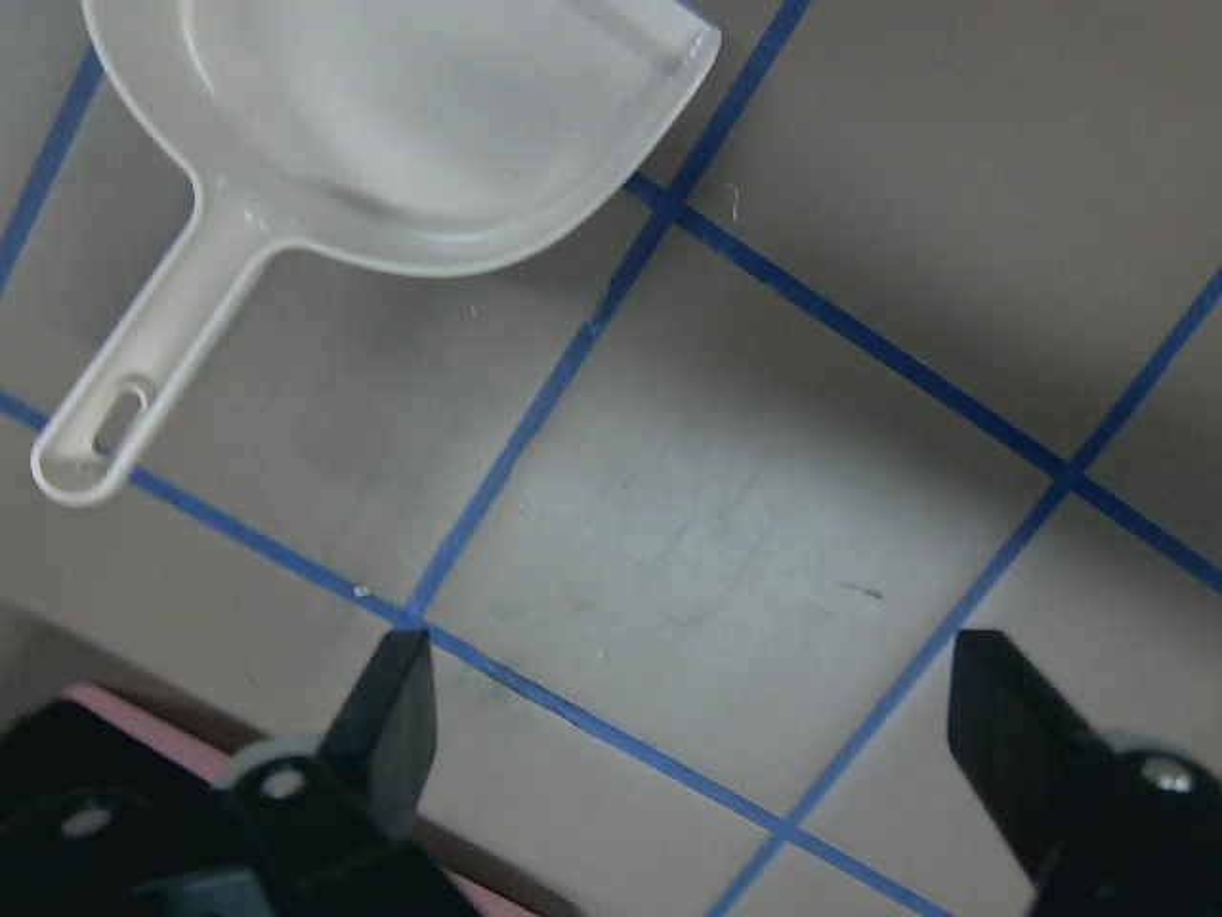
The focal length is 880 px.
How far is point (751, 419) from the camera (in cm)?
42.0
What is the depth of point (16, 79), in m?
0.387
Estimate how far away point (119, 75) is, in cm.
33.6
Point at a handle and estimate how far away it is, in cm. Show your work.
Position in the image: (159, 358)
Endpoints: (54, 500), (249, 205)
Size in pixels = sqrt((249 - 54)^2 + (500 - 205)^2) = 354 px
True size: about 16.4 cm
Depth = focal length * true size / size in pixels = 880 * 16.4 / 354 = 40.8 cm
